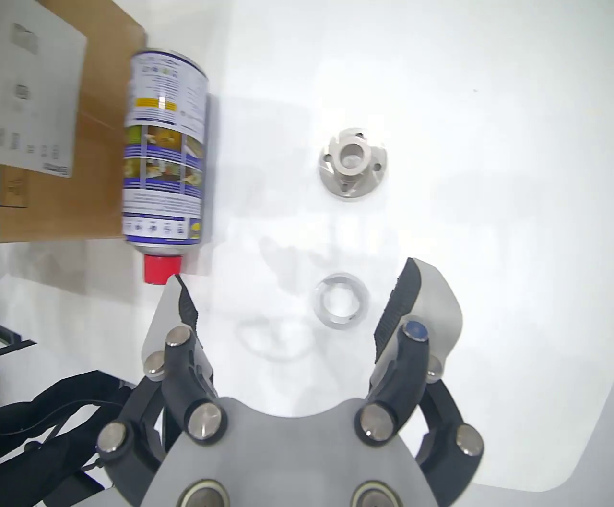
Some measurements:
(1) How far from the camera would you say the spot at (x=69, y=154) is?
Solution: 19.3 cm.
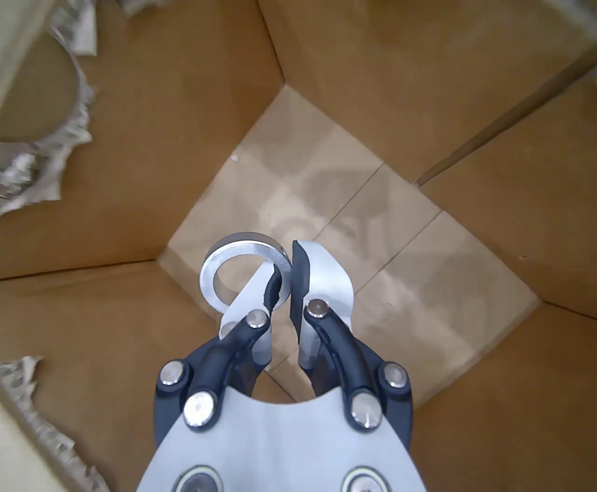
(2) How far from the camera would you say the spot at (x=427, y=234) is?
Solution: 19.2 cm.
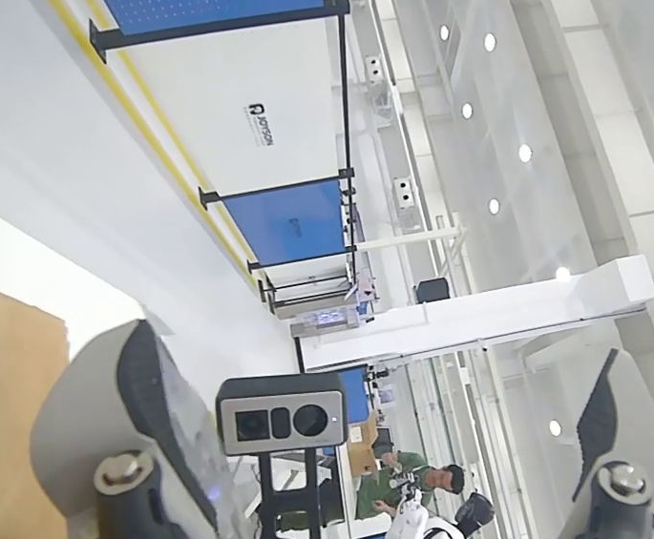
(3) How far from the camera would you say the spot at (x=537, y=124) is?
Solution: 596.2 cm.
